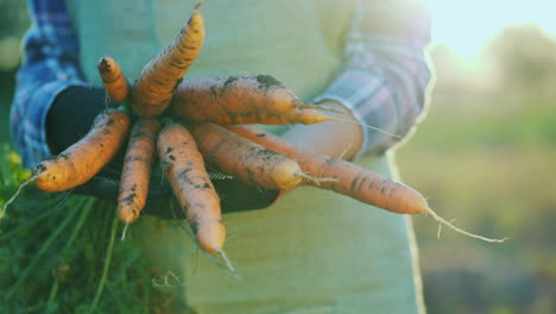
(1) How about the shirt cuff at pixel (357, 99), does it exceed 10 centimetres across?
Solution: no
(2) For this image, determine the depth of the orange carrot at pixel (353, 180). No need to be exact. Write numbers in words.
Solution: sixty-six centimetres
